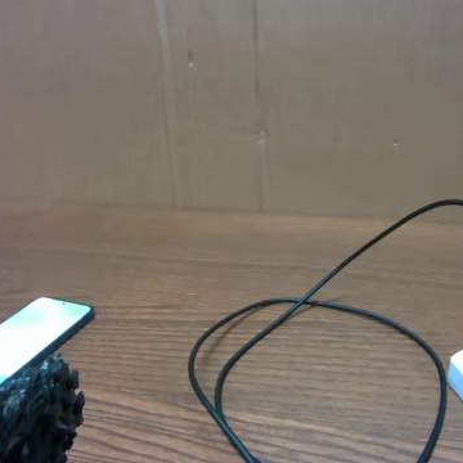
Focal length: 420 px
Should the TCP slide left or right to align with the phone?
Left.

Given the gripper's current pointing direction, how far ahead of the fingertips is the phone? A rough figure will do.
About 22 cm.

